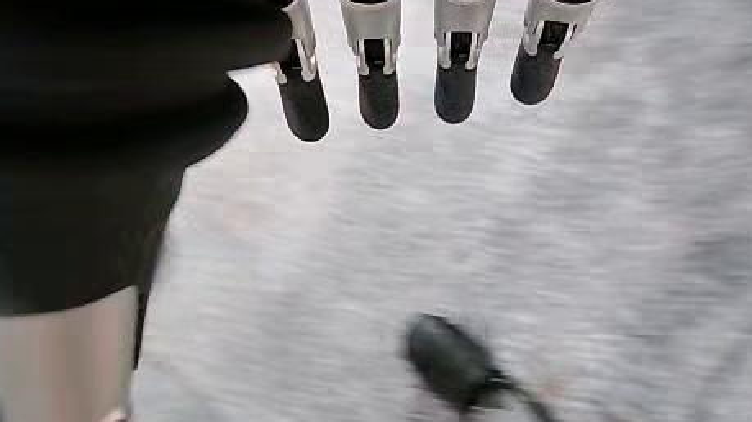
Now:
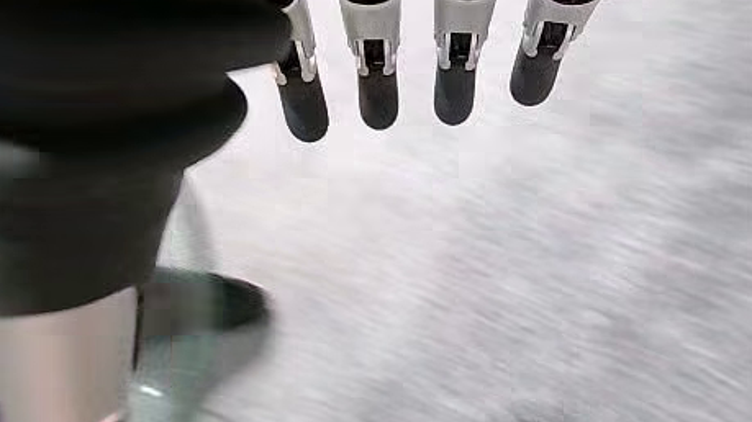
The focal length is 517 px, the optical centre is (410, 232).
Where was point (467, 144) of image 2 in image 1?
hidden
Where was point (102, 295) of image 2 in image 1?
on the gripper
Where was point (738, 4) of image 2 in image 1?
out of view
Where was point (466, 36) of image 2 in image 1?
on the gripper
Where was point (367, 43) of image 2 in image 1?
on the gripper
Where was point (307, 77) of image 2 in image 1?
on the gripper
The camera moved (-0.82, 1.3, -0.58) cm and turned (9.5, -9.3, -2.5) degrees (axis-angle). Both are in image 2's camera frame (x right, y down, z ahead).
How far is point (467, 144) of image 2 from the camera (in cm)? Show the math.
Same point in image 1: hidden, so can't triangulate
Depth by eye ≈ 71.9 cm
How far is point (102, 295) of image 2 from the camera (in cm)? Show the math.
Same point in image 1: it moves with the camera, so can't triangulate
Depth by eye ≈ 6.1 cm
